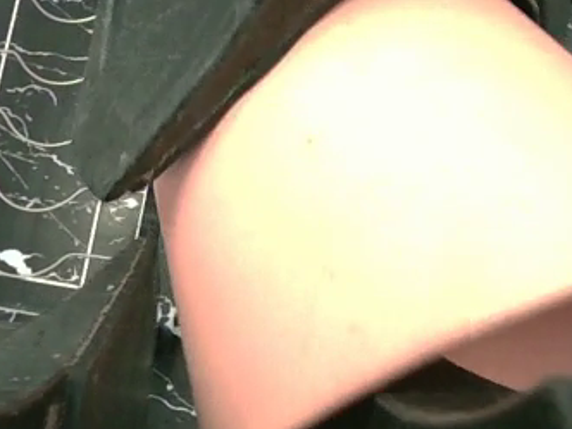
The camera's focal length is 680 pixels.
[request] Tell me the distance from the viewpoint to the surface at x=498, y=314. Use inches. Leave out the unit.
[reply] 2.9
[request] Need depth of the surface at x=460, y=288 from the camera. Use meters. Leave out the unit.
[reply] 0.075
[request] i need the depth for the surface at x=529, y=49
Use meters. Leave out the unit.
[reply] 0.095
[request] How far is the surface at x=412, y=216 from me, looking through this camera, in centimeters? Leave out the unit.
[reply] 8.0
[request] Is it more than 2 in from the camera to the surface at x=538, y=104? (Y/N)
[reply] Y
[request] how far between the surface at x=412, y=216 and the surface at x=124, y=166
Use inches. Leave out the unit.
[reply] 1.6
